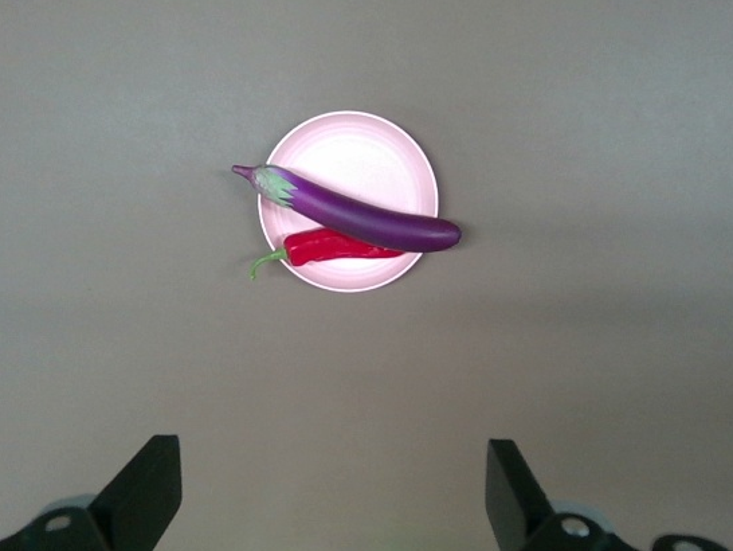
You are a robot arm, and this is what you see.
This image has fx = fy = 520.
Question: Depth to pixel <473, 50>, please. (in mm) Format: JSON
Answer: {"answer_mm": 562}

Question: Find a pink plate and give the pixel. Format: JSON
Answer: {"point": [351, 148]}

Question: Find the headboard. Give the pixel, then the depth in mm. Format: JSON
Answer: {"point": null, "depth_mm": null}

